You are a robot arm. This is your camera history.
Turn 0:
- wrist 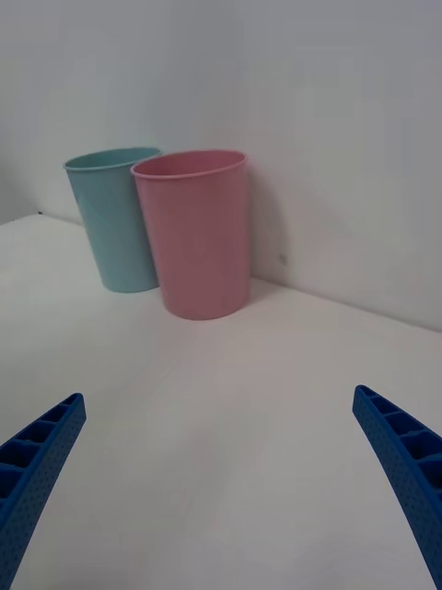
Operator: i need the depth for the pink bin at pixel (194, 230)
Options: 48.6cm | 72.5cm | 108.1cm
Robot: 48.6cm
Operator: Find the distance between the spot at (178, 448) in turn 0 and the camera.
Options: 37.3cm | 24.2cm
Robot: 37.3cm
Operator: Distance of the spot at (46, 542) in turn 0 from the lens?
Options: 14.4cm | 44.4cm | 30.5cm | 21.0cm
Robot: 30.5cm
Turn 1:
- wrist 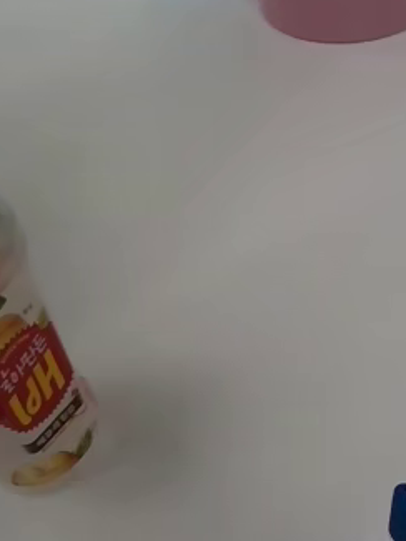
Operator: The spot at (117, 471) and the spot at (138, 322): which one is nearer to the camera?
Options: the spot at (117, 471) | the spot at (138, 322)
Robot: the spot at (117, 471)
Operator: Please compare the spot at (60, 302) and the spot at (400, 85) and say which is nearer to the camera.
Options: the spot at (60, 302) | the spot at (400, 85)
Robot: the spot at (60, 302)
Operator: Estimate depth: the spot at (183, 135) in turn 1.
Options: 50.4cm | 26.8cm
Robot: 50.4cm
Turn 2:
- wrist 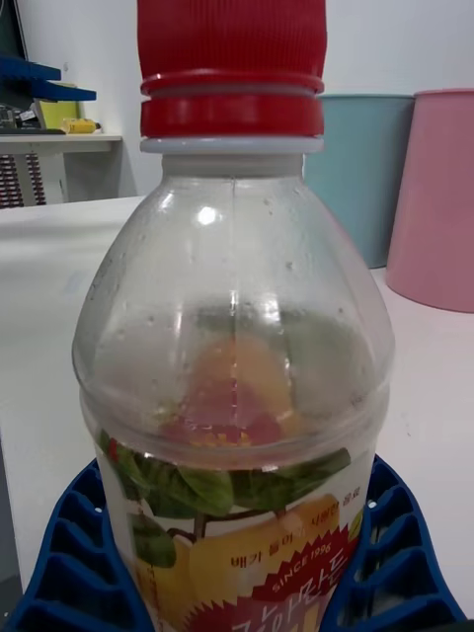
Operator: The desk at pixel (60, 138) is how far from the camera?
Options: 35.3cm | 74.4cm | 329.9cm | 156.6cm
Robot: 156.6cm
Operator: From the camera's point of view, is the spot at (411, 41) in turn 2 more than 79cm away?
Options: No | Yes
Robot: No
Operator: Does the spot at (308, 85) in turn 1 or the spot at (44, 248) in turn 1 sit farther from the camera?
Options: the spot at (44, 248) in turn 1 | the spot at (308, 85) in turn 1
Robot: the spot at (308, 85) in turn 1
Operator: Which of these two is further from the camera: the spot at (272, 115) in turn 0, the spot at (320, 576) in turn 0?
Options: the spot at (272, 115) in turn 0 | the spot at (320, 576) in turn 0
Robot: the spot at (272, 115) in turn 0
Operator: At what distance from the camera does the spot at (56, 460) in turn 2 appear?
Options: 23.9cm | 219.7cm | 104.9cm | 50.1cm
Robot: 23.9cm
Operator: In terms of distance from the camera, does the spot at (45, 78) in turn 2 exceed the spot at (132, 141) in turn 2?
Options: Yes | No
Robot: No
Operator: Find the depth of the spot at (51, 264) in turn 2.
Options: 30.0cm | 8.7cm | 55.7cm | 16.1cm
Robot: 55.7cm
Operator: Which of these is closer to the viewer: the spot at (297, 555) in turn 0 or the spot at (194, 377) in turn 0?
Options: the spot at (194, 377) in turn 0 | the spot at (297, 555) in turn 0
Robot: the spot at (297, 555) in turn 0
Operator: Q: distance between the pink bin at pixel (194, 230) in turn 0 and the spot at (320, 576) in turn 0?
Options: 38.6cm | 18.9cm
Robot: 38.6cm
